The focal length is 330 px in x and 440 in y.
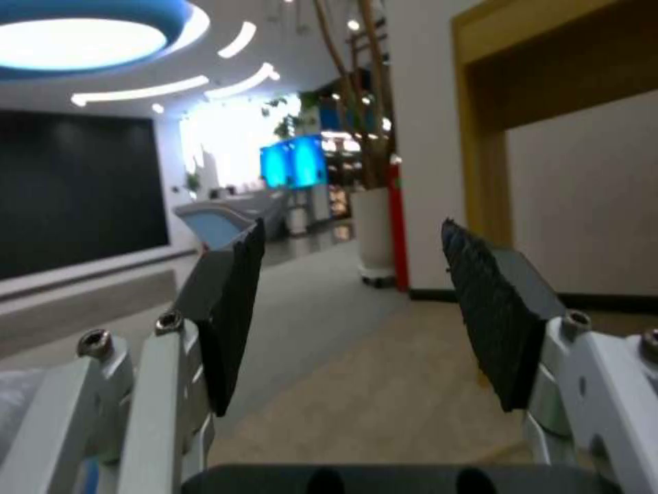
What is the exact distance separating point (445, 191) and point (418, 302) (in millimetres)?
444

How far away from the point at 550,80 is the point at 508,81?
0.112 metres

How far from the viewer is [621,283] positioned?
4.033ft

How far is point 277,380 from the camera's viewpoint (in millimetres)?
1231

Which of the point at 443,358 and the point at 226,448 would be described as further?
the point at 443,358

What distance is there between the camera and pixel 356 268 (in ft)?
9.680

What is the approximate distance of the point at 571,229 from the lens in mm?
1315

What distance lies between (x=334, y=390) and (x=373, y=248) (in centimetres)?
117.5

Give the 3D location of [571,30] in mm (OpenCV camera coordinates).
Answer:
(575, -387, 791)

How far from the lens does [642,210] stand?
1178 mm

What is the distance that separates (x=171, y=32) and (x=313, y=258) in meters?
3.082

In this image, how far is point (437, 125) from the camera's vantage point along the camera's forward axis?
5.333 ft

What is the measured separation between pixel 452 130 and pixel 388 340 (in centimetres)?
80.4

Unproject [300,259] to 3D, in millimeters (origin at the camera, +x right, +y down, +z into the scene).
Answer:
(-377, 111, 4175)

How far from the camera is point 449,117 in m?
1.578

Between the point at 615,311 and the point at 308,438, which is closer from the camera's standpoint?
the point at 308,438

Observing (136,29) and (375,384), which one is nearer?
(375,384)

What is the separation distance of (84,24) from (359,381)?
5.042 m

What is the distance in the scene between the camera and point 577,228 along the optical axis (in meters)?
1.302

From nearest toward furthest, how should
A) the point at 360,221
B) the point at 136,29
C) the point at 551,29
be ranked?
the point at 551,29 → the point at 360,221 → the point at 136,29

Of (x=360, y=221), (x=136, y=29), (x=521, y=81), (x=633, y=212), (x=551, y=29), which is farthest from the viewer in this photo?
(x=136, y=29)

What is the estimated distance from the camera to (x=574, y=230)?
1310mm

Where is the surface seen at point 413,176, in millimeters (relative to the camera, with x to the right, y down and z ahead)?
(431, -275, 1737)
